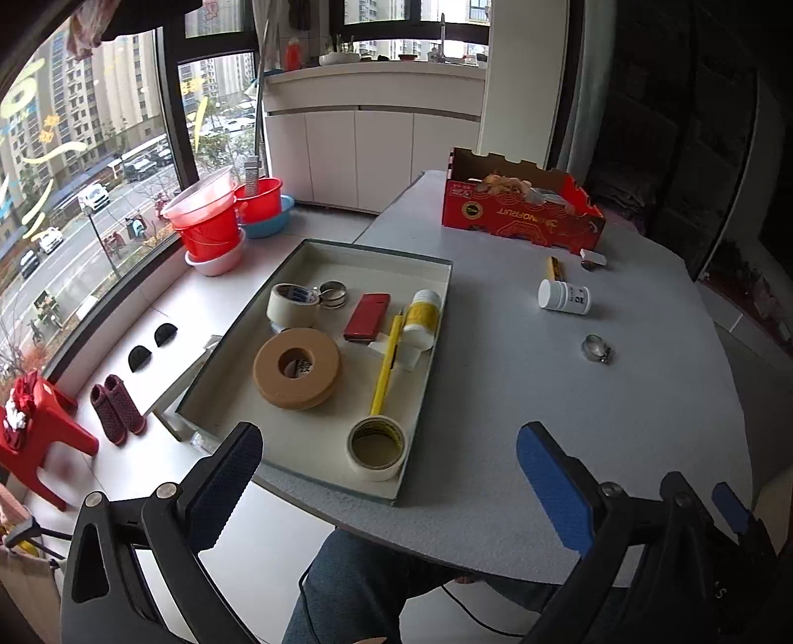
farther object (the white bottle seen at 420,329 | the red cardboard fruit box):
red cardboard fruit box
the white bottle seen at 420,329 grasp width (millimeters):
32
